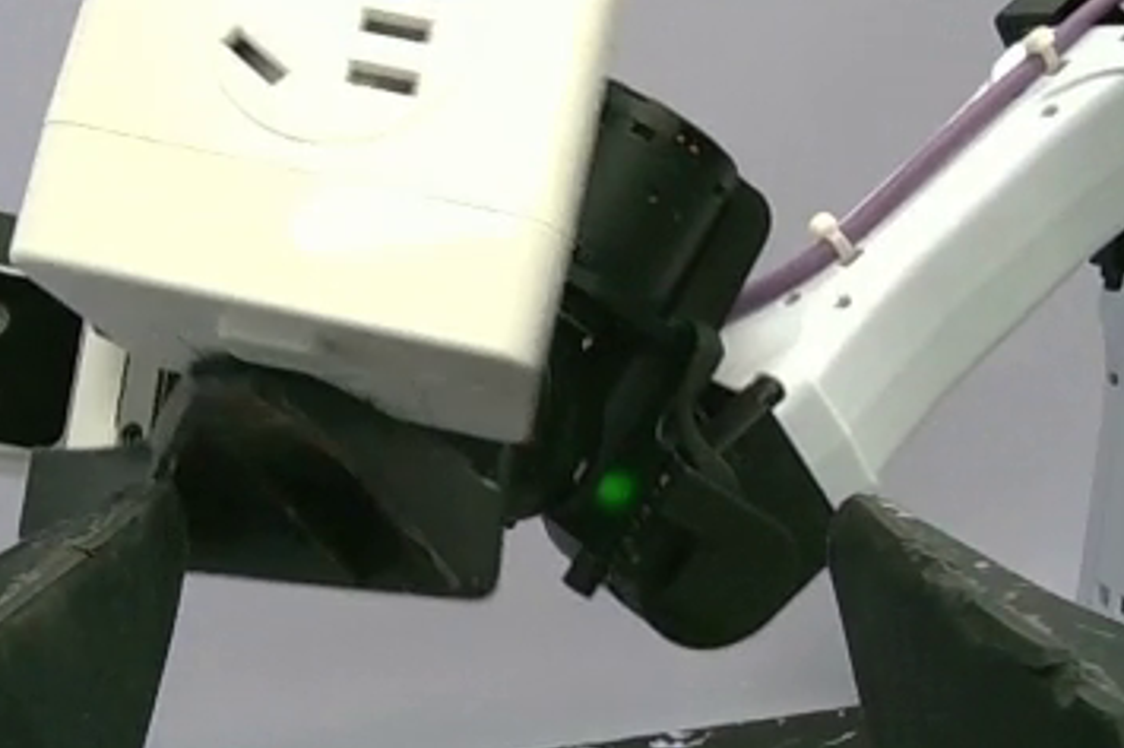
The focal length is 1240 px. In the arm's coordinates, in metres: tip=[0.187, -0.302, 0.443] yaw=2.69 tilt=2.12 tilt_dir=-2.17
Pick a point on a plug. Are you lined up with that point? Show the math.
Plug: pixel (315, 150)
Spot straight below the gripper: (511, 536)
Error right in the image ≈ -0.009 m
Error up in the image ≈ -0.006 m (as if seen from straight overhead; perspective puts the point's pixel above the landing spot)
Image right, in the arm's axes = (cos(yaw), sin(yaw)) = (cos(2.69), sin(2.69)) = (-0.900, 0.436)
Image up, in the arm's axes = (-sin(yaw), cos(yaw)) = (-0.436, -0.900)
Move = error right * image right + error up * image up = -0.009 * (-0.900, 0.436) + (-0.006) * (-0.436, -0.900) = (0.011, 0.001) m
New position = tip + move = (0.187, -0.302) + (0.011, 0.001) = (0.198, -0.301) m
Length of the move = sqrt(0.011^2 + 0.001^2) = 0.011 m
Lined up (within 0.02 m)? 0.011 < 0.02, so yes
